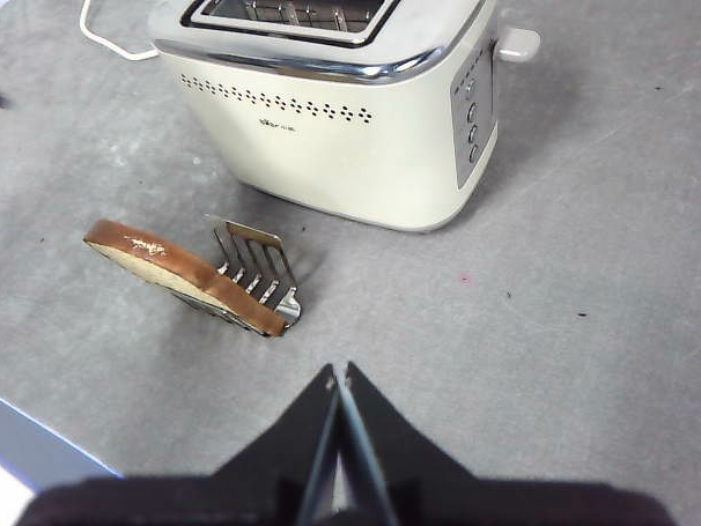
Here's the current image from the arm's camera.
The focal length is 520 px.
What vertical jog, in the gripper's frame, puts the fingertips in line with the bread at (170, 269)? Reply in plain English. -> The up/down offset of the bread at (170, 269) from the tool axis, in the end effector's frame, is 4.4 centimetres down.
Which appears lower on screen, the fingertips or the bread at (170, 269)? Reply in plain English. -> In the photo, the fingertips appear lower than the bread at (170, 269).
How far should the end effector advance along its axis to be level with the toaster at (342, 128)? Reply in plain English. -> The forward offset of the toaster at (342, 128) from the gripper's fingertips along the gripper's pointing direction is 27.3 centimetres.
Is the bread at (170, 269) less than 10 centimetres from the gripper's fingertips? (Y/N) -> N
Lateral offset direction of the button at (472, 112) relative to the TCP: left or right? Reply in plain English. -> To center on the button at (472, 112), the arm must translate right.
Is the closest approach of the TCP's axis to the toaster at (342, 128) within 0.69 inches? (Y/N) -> N
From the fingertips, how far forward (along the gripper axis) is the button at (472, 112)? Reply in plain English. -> Ignoring sideways offset, the button at (472, 112) is ahead of the fingertips along the gripper's axis by 29.1 centimetres.
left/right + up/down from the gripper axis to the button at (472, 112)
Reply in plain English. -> The sideways and vertical offset from the gripper's axis to the button at (472, 112) is 9.5 centimetres to the right and 4.5 centimetres up.
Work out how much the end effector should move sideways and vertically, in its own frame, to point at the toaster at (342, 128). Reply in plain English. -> Aligning the claw with the toaster at (342, 128) in the gripper frame takes 0.2 centimetres to the right and 3.6 centimetres up.
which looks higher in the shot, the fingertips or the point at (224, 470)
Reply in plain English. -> The fingertips are higher in the shot.
